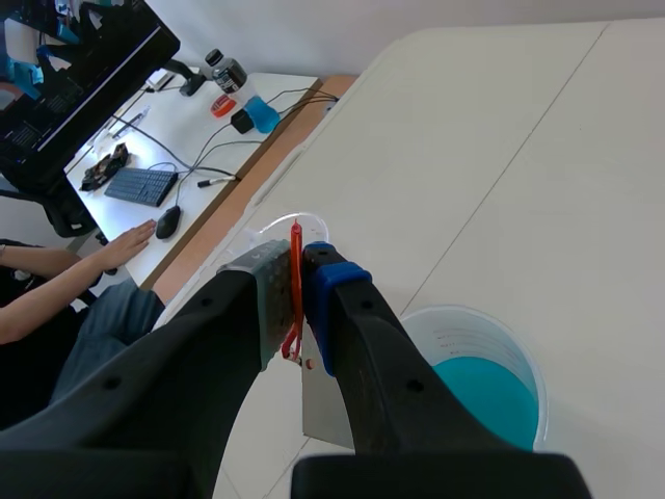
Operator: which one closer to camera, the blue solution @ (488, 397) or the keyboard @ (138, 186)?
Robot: the blue solution
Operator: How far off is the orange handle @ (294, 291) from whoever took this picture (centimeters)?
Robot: 12.5 centimeters
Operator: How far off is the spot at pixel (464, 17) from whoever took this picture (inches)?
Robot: 25.9 inches
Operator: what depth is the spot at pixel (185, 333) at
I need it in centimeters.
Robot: 7.8 centimeters
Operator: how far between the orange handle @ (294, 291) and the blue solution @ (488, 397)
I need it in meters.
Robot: 0.178 meters
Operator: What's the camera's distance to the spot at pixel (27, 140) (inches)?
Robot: 45.9 inches
